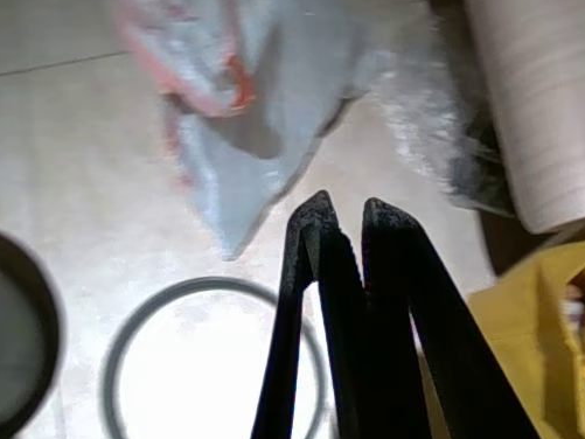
Prompt: the depth at the full trash bag located at [238, 74]? In m, please.
Response: about 0.612 meters

Prompt: the depth at the spot at [28, 82]? In m, please.
Response: about 0.952 meters

Prompt: the depth at the spot at [74, 420]? In m, please.
Response: about 0.853 meters

